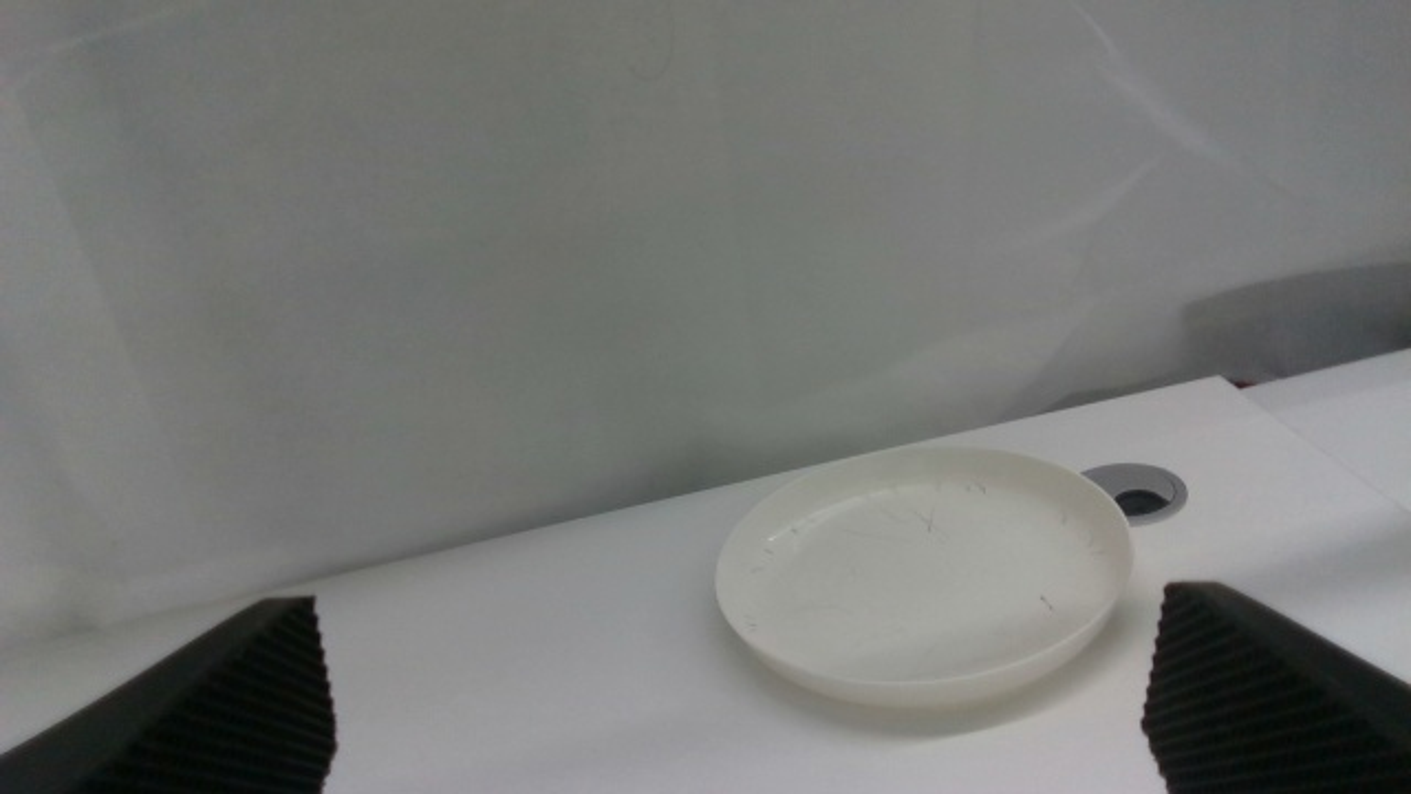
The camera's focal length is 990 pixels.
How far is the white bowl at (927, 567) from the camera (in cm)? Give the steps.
True size ≈ 17.6 cm
Edges: (715, 578), (1129, 578)
Size in the image = 1129 - 715 = 414 px
Depth = focal length × true size / size in the image = 990 × 17.6 / 414 = 42.1 cm
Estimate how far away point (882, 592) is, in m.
0.447
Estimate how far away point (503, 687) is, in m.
0.456
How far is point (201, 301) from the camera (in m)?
0.527
